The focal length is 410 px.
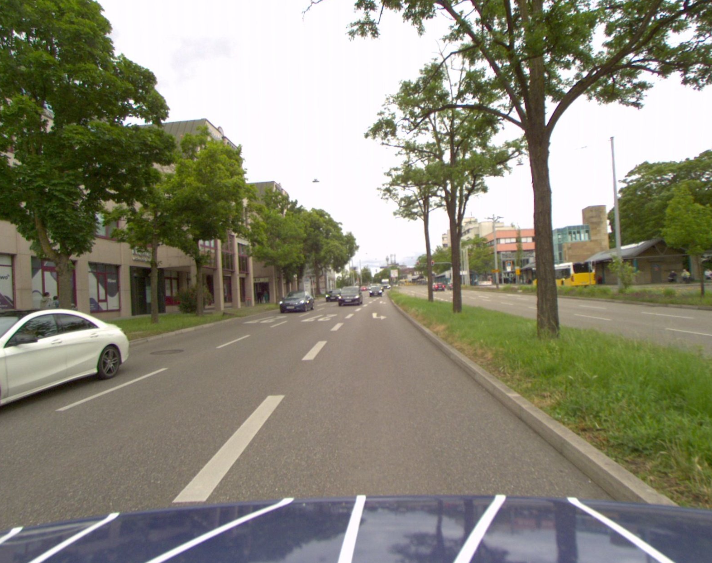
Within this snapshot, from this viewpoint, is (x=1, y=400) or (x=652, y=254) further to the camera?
(x=652, y=254)

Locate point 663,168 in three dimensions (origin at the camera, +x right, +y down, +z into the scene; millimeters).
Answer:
(28776, -10527, 38286)

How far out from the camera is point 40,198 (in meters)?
12.4

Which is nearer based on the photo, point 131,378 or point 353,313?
point 131,378

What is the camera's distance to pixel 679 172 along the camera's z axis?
37889 mm

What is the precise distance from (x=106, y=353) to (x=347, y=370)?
4607 mm

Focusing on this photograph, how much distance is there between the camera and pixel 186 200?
1883 cm

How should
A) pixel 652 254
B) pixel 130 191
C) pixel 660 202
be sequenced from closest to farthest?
pixel 130 191, pixel 660 202, pixel 652 254

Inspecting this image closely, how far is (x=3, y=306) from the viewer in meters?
19.3

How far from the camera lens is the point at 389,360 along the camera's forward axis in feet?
30.0

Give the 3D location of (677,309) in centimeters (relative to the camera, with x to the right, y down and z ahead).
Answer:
(1573, 136, 1984)

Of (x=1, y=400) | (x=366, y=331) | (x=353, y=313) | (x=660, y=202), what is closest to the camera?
(x=1, y=400)

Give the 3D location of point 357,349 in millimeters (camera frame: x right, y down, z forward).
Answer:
(51, 1815, 10962)

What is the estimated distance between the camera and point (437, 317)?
15.9 m

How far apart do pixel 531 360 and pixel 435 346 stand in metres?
3.79

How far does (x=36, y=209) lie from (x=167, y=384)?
26.8ft

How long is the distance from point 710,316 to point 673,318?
1.89 meters

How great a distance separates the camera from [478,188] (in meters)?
15.6

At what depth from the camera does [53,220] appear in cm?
1249

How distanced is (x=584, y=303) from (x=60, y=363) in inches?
1057

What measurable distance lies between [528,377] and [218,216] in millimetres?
19305

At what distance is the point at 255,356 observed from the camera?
10.7 m

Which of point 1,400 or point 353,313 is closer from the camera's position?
point 1,400
